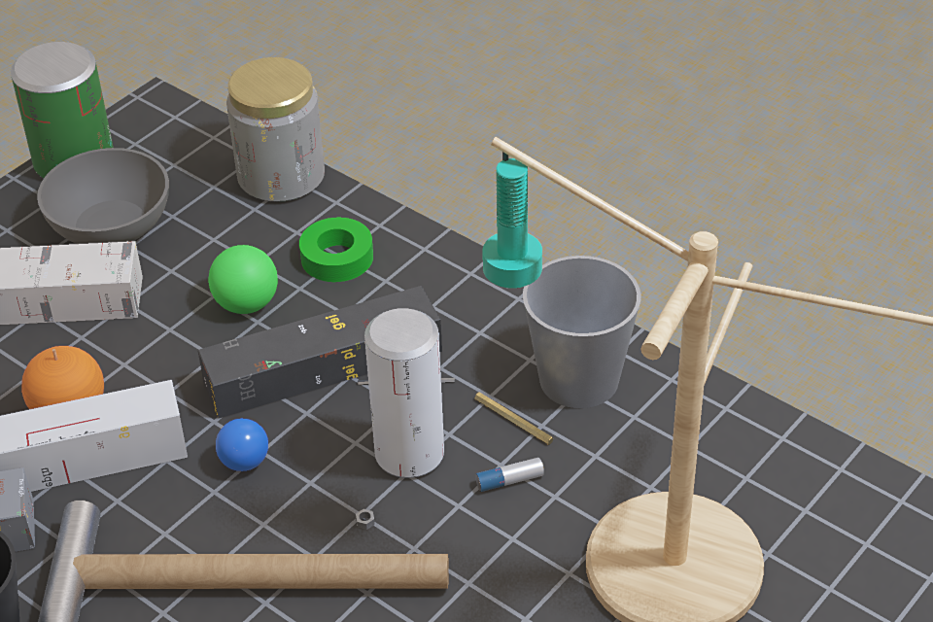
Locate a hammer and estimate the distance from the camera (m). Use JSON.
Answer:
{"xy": [215, 569], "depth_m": 1.258}

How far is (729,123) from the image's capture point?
3.08 metres

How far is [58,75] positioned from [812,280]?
153.5 centimetres

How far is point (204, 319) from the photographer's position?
4.853 feet

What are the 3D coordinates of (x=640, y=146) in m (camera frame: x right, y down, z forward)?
(0.298, -0.281, 3.037)

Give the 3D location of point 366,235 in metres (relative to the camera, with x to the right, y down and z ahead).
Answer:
(-0.085, -0.064, 1.522)

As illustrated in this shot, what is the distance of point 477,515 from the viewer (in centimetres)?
131.9

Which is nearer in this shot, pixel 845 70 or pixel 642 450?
pixel 642 450

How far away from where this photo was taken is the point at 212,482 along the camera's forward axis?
1.35 meters

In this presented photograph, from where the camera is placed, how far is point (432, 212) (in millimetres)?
2924

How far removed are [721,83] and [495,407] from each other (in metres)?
1.89

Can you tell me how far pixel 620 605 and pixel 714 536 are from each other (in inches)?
3.68

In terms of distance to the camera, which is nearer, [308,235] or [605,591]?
[605,591]

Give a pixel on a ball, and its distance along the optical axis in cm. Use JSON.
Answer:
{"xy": [241, 444], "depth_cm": 132.9}

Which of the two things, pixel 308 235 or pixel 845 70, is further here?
pixel 845 70

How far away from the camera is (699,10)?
3.33m

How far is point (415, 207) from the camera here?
293.4 cm

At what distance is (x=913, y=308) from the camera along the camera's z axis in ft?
8.96

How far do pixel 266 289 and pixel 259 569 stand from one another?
0.28 metres
